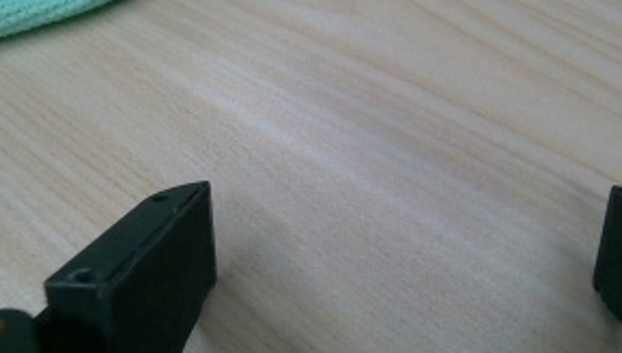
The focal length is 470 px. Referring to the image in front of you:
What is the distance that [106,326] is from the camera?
0.05 m

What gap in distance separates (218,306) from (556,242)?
3.00 inches

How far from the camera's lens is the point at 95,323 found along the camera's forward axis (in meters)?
0.05

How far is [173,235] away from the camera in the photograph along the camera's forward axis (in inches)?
2.66

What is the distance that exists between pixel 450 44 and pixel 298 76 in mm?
45

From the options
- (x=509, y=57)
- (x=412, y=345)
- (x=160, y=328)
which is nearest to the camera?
(x=160, y=328)

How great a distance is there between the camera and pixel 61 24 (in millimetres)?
148

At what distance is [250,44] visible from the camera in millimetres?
138

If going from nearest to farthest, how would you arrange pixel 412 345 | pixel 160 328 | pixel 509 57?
pixel 160 328
pixel 412 345
pixel 509 57

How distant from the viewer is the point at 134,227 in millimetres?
67

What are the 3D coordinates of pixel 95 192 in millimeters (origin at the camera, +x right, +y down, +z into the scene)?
(-52, 4, 119)

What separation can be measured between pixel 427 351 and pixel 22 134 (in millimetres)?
115

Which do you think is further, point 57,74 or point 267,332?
point 57,74

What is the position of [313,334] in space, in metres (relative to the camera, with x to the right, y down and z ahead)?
(0.001, 0.033, 0.098)

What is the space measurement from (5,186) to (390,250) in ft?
0.31

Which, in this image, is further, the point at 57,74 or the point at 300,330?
the point at 57,74

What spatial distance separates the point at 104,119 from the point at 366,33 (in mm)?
76

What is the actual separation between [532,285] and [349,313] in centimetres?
4.0

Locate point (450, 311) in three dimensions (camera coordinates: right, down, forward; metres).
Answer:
(0.030, 0.028, 0.097)

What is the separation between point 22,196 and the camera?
120mm

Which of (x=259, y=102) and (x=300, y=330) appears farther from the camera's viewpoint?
(x=259, y=102)

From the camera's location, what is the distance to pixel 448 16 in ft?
0.45

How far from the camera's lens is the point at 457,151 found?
0.11 metres
